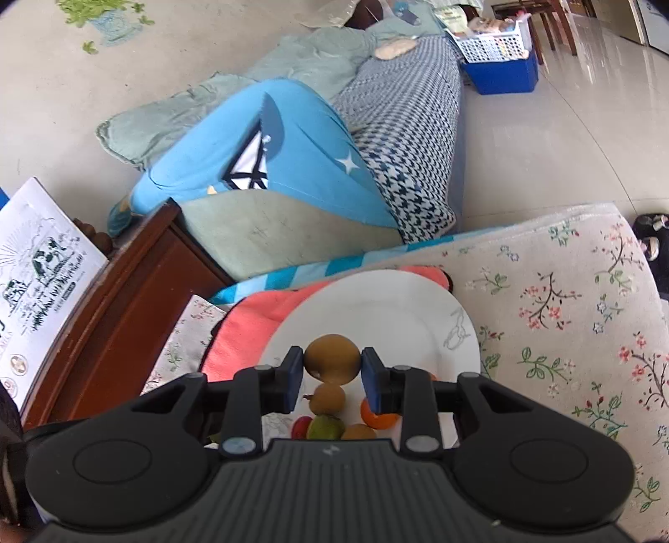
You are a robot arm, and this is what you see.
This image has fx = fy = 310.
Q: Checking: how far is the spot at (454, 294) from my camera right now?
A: Approx. 26.6 centimeters.
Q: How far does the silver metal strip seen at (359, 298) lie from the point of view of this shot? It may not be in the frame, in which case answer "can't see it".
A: can't see it
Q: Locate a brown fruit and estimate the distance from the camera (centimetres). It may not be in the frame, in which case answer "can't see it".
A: (333, 362), 13.0 centimeters
